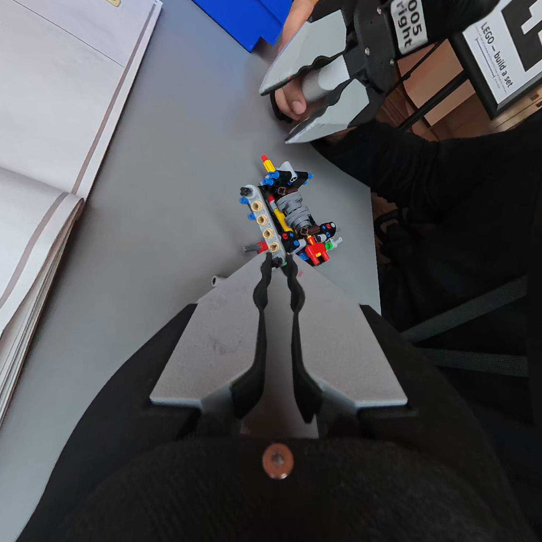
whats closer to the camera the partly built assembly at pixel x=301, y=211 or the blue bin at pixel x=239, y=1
The partly built assembly

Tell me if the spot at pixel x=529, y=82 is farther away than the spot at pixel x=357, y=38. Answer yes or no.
Yes

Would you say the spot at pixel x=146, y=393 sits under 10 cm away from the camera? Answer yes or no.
Yes

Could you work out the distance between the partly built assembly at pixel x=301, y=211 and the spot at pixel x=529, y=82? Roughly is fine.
80 cm

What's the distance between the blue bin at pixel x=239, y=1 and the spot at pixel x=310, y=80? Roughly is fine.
16 cm

